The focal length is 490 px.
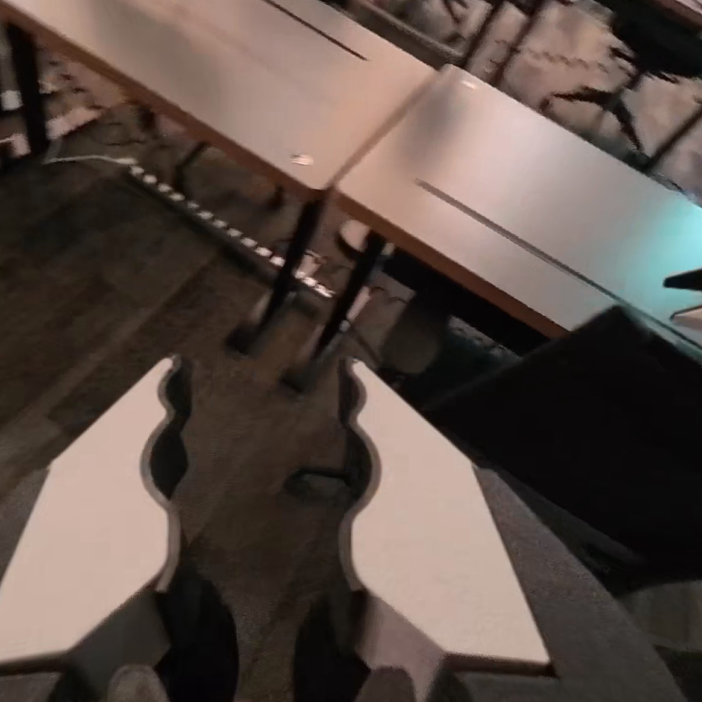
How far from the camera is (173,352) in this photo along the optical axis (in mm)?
1409

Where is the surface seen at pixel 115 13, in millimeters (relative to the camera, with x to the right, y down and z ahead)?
(-514, -710, 1073)

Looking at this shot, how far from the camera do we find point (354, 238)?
202.8 cm

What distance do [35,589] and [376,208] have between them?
931 mm

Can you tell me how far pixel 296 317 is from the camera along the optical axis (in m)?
1.692

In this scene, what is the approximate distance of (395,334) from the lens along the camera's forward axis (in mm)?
895

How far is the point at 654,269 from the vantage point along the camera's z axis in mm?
1178

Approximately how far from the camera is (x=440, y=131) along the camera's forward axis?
1.212m

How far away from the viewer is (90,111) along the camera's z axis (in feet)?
6.087

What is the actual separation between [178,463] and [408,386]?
97.0 cm

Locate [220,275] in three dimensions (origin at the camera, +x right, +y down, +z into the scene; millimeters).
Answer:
(-464, -250, 1667)

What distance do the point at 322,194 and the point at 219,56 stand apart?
43.5cm

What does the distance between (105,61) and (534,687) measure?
1194 millimetres

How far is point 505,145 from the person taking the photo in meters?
1.282

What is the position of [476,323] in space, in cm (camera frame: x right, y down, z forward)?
(23.5, -4.3, 103.8)

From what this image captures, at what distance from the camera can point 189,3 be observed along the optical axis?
1208 mm
